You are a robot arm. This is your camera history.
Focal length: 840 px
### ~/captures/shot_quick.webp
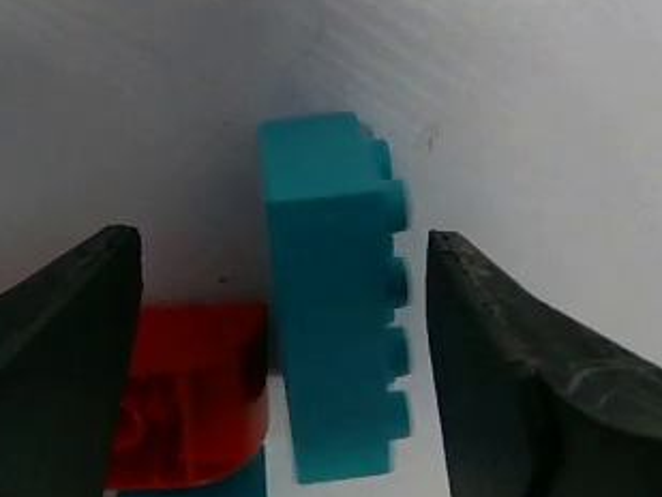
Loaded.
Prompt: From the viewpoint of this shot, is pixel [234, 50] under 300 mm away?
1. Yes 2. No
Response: 1

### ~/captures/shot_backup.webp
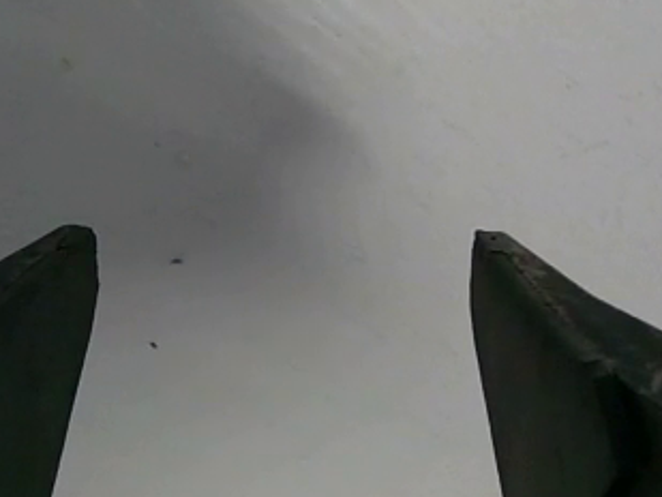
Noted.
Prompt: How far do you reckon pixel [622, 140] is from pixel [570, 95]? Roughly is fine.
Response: 21 mm.

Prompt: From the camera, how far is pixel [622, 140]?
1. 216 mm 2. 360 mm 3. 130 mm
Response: 1

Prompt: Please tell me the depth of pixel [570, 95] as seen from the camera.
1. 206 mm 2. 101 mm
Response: 1

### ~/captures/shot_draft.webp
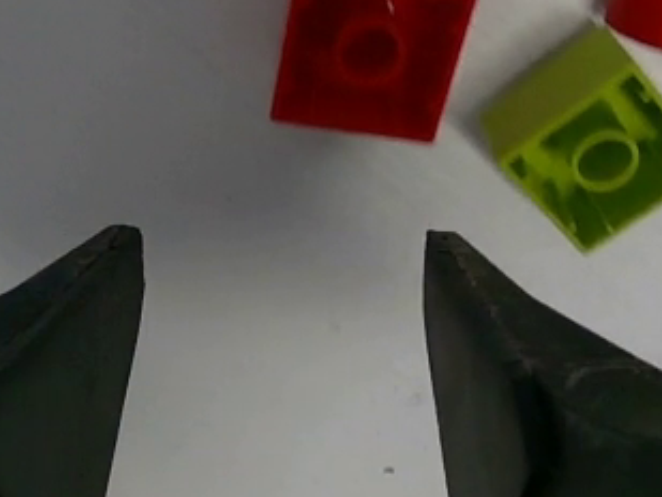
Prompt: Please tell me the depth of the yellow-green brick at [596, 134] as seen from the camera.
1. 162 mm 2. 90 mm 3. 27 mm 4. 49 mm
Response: 1

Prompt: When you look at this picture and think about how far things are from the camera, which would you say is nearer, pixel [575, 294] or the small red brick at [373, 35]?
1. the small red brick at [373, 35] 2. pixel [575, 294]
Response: 1

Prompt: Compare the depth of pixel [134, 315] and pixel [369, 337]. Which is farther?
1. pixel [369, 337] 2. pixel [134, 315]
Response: 1

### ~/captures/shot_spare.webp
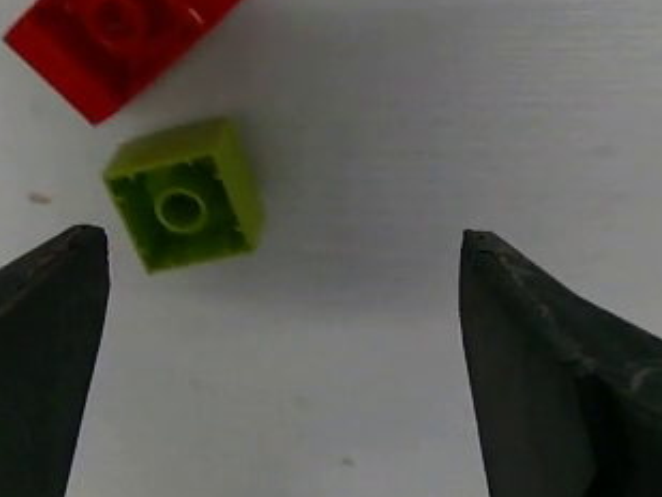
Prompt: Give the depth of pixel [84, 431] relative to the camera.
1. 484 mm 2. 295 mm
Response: 2

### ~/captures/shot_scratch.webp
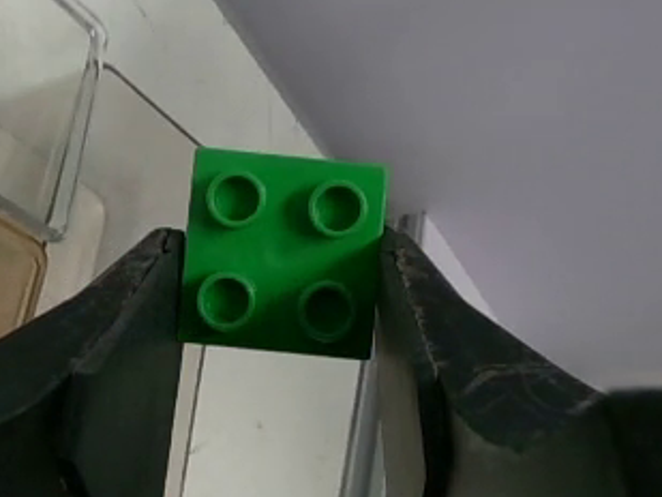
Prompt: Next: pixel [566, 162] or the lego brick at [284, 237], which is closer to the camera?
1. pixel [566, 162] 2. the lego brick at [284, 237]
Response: 2

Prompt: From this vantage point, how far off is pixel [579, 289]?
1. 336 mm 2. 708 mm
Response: 2

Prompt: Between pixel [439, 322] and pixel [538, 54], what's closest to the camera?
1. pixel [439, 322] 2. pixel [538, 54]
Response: 1

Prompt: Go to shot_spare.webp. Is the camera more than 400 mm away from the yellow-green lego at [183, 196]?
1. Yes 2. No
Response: 2

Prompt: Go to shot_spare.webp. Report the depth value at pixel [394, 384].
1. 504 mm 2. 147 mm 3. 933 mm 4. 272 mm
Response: 4

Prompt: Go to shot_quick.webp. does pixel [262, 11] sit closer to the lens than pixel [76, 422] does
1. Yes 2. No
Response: 2

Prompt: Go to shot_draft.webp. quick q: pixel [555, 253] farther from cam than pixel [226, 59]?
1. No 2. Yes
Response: 2

